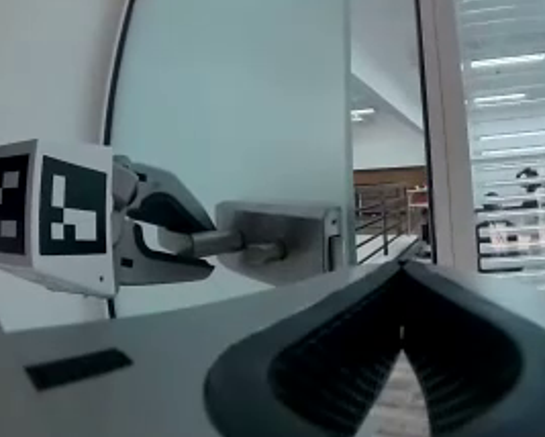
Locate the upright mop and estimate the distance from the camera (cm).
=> I can't tell, because I don't see any upright mop.
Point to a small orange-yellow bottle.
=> I can't answer that: there isn't a small orange-yellow bottle in the photo.
At which pixel can you see the handle, and how far away, in cm?
=> <264, 237>, 31.2 cm
